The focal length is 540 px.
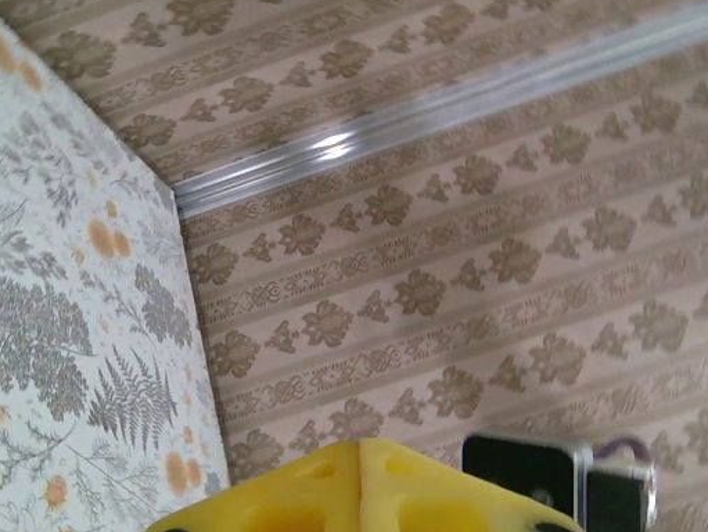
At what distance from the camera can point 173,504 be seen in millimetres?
492

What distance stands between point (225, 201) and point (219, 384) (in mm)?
279

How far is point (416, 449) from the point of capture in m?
0.673

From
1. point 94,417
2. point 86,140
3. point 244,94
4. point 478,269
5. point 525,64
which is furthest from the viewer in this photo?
point 525,64

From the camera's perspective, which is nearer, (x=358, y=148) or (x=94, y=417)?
(x=94, y=417)

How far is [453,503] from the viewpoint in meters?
0.071

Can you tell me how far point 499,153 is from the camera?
2.600ft

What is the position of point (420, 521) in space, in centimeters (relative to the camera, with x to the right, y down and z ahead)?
(0.9, 3.5, 7.3)

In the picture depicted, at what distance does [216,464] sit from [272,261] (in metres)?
0.296

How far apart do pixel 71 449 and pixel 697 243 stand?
74.9 centimetres

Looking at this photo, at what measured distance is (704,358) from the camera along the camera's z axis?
66.0cm

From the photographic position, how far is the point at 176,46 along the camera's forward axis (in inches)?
23.48

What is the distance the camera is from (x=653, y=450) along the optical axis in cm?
63.5

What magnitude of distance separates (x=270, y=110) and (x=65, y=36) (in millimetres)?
264

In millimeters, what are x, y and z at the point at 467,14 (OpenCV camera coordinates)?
(143, -317, 680)

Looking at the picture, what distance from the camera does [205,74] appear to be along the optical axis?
644 mm

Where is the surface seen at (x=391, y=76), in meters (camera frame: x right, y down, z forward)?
(0.051, -0.260, 0.744)

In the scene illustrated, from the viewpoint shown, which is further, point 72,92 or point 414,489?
point 72,92

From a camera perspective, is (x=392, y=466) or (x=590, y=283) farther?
(x=590, y=283)

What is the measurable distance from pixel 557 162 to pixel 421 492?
77.7cm

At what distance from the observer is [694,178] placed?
737 mm

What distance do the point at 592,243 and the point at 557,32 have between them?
302 millimetres

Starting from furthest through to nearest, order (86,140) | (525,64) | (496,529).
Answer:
(525,64) > (86,140) > (496,529)
